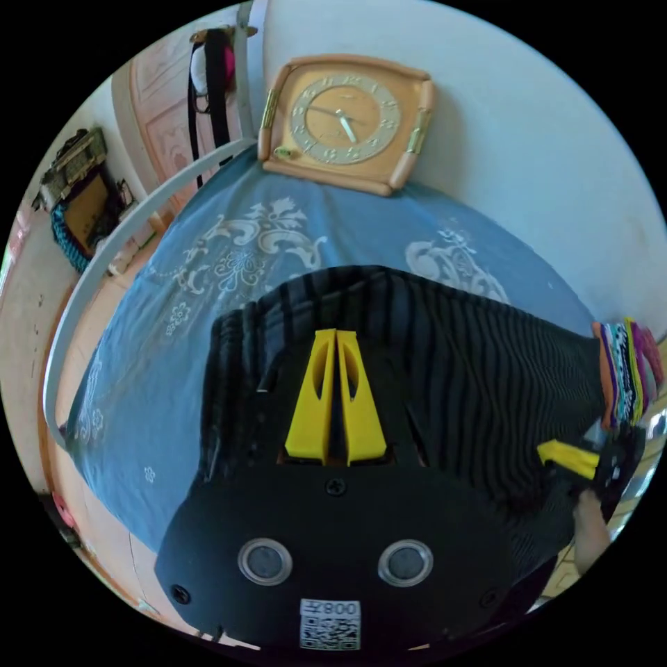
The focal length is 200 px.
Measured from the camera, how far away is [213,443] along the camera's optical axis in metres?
0.174

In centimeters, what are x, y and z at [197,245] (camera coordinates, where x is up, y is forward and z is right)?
(19.1, 31.8, -28.5)

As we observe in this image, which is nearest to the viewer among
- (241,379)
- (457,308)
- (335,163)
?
(241,379)

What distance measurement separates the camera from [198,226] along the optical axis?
33.5cm

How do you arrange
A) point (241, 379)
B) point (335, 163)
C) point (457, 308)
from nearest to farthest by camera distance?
1. point (241, 379)
2. point (457, 308)
3. point (335, 163)

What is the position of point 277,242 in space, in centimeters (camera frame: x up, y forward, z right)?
(18.1, 33.4, -10.9)

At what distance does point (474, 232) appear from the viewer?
414 mm

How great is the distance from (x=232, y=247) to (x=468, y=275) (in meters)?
0.488

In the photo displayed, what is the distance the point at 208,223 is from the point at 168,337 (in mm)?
273

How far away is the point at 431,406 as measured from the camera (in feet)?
0.749

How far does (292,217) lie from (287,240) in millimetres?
74

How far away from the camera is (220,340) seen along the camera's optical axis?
7.89 inches

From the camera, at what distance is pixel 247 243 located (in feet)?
1.073

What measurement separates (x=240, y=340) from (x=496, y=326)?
412 millimetres

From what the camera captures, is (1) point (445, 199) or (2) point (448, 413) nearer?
(2) point (448, 413)

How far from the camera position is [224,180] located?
38.8 centimetres

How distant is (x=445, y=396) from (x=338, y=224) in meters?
0.366

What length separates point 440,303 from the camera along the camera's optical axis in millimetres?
266

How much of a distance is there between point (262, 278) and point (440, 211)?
49.6 centimetres

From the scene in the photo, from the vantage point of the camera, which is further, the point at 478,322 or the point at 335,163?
the point at 335,163

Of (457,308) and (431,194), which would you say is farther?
(431,194)

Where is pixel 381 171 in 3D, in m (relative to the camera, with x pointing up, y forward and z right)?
(0.419, 0.378, 0.118)

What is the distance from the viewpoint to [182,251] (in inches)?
12.17
